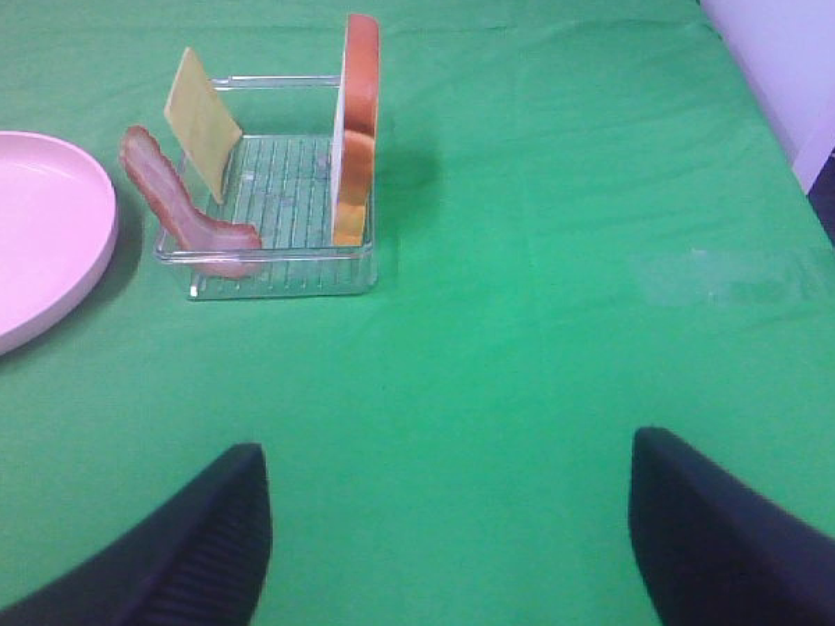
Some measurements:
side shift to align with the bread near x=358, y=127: Left by 42 mm
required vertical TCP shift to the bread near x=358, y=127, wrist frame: Up by 22 mm
